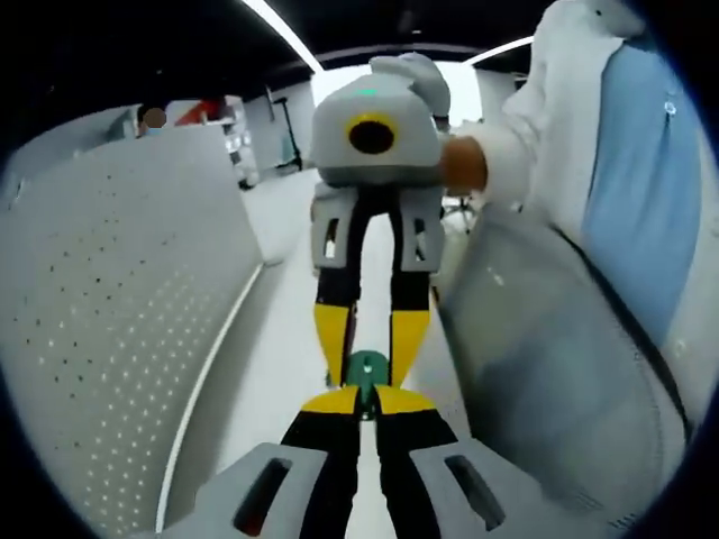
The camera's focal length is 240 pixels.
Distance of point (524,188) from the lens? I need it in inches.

around 7.6 inches

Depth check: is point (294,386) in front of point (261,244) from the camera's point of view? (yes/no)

yes

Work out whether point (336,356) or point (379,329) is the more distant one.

point (379,329)

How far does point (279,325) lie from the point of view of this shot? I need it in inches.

around 15.2 inches

